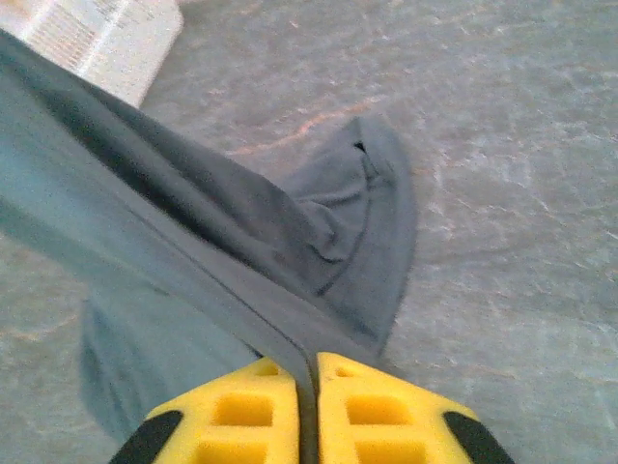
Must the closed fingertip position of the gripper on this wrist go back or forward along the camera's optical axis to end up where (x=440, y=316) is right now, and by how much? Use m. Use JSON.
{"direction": "forward", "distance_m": 0.185}

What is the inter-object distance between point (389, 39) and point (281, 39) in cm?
15.7

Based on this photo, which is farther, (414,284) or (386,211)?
(386,211)

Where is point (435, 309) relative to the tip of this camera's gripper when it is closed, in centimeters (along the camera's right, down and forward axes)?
(9.1, 2.6, 18.9)

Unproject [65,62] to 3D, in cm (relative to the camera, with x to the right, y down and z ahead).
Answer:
(-43.2, -29.0, 65.2)

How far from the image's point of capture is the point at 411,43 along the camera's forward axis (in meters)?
0.412

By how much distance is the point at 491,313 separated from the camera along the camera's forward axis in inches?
10.52

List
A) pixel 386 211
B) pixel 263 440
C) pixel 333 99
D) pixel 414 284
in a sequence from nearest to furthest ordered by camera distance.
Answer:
pixel 263 440
pixel 414 284
pixel 386 211
pixel 333 99

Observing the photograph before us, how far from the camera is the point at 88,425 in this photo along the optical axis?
0.353 metres

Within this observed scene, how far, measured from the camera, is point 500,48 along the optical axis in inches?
14.39

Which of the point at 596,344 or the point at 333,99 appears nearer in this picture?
the point at 596,344

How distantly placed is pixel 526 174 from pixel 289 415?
30.5cm

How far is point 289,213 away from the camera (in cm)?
31.1

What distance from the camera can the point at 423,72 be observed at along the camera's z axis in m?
0.388

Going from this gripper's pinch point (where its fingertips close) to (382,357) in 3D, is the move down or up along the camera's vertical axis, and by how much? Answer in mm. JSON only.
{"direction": "down", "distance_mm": 61}

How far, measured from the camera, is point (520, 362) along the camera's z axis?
24.8cm

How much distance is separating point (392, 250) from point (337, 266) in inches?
1.87

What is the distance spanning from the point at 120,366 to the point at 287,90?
0.346m

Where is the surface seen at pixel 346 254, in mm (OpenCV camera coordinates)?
(28, 22, 320)

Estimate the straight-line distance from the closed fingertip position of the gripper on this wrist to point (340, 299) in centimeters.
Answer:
21.4

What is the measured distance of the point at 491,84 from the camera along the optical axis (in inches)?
13.83

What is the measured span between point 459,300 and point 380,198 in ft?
0.353

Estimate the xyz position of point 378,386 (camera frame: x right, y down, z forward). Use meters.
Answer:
(0.013, 0.030, 0.072)

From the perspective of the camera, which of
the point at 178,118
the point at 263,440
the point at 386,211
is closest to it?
the point at 263,440

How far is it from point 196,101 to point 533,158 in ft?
1.368

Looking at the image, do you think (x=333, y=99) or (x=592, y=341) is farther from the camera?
(x=333, y=99)

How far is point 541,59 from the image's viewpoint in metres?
0.343
